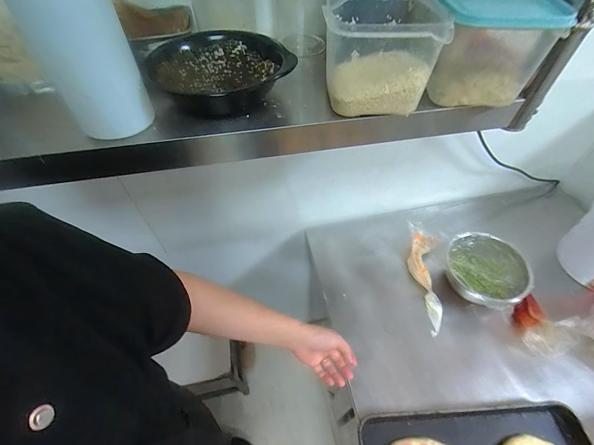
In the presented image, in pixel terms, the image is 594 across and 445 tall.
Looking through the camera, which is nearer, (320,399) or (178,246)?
(178,246)

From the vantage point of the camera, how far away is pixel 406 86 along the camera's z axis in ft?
0.97

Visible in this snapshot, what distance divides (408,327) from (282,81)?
0.57m

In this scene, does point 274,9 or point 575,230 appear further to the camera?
point 575,230

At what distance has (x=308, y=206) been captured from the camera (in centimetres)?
77.7

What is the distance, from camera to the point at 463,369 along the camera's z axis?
2.049 ft

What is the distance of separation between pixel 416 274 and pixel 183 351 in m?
0.75

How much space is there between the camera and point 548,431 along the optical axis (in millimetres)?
532

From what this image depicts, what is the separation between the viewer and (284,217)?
0.80 meters

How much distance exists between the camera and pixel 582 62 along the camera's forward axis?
24.45 inches

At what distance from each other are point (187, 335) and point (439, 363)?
0.74 m

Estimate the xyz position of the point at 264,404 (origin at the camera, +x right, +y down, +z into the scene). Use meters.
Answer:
(-0.137, 0.760, 1.248)

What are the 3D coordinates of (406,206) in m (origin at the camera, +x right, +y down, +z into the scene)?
(0.309, -0.047, 0.844)

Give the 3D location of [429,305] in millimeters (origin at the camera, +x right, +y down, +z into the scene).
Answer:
(306, 192, 688)

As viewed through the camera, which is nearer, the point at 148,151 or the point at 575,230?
the point at 148,151

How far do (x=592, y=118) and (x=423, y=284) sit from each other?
0.65 m

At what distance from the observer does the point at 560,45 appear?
1.024 ft

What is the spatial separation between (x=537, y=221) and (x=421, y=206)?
44.7 cm

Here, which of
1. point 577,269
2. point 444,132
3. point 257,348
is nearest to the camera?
point 444,132

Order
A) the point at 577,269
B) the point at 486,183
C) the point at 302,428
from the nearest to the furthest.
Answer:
the point at 577,269 → the point at 486,183 → the point at 302,428

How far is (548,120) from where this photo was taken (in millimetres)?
727

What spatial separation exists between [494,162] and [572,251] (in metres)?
0.28

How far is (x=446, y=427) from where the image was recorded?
1.780 ft
